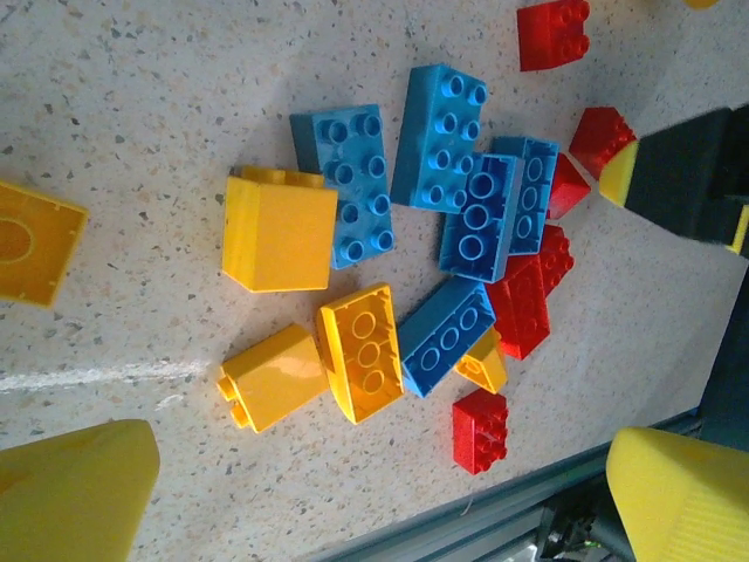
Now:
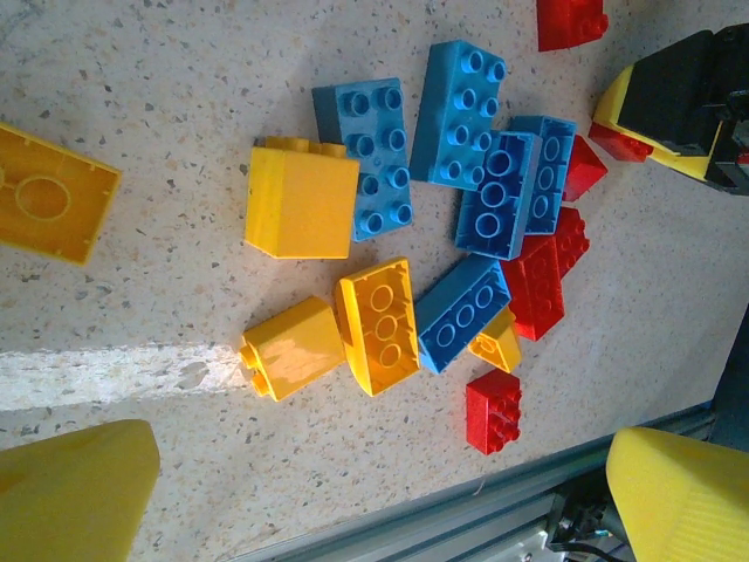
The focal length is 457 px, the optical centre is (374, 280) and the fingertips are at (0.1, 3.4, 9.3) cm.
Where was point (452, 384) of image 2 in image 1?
[438, 405]
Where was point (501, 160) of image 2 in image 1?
[483, 183]
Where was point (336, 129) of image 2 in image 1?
[314, 157]
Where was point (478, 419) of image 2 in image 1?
[464, 439]
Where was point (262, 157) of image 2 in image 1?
[238, 187]
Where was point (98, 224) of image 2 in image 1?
[64, 264]
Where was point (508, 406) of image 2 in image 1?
[495, 426]
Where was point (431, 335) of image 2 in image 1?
[415, 359]
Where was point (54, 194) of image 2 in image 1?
[16, 236]
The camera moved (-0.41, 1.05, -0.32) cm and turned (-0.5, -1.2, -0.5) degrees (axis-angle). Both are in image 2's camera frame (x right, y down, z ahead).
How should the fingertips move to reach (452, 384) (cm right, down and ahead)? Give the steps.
Same point in image 1: (438, 405)
Lens distortion: small
Without the rotation = (438, 405) rotated by (0.5, 1.2, 0.5) degrees = (447, 402)
Disparity in y = 402 - 384 = 18 px
Pixels from centre = 402 - 280 = 122 px
Depth = (focal length * move down - pixels from centre * move ahead) / disparity = (457 * 1.05 - 122 * (-0.32)) / 18 = (479.85 - (-39.04)) / 18 = 518.89 / 18 = 28.8 cm
Right of the camera = (x - centre x) * depth / focal length = (452 - 374) * 28.8 / 457 = 4.9 cm
Down from the camera = (y - centre y) * depth / focal length = (384 - 280) * 28.8 / 457 = 6.6 cm
From the fingertips = (right, down, depth) - fingertips = (4.9, 6.6, 28.8) - (0.1, 3.4, 9.3) = (4.8, 3.2, 19.5) cm
If I closed now, would that point be between the fingertips? no
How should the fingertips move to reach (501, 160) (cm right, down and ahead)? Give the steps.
Same point in image 1: (483, 183)
Lens distortion: small
Without the rotation = (483, 183) rotated by (0.5, 1.2, 0.5) degrees = (494, 179)
Disparity in y = 179 - 160 = 19 px
Pixels from centre = 179 - 280 = -101 px
Depth = (focal length * move down - pixels from centre * move ahead) / disparity = (457 * 1.05 - (-101) * (-0.32)) / 19 = (479.85 - 32.32) / 19 = 447.53 / 19 = 23.6 cm
Right of the camera = (x - centre x) * depth / focal length = (501 - 374) * 23.6 / 457 = 6.6 cm
Down from the camera = (y - centre y) * depth / focal length = (160 - 280) * 23.6 / 457 = -6.2 cm
From the fingertips = (right, down, depth) - fingertips = (6.6, -6.2, 23.6) - (0.1, 3.4, 9.3) = (6.5, -9.6, 14.3) cm
If I closed now, would that point be between the fingertips? no
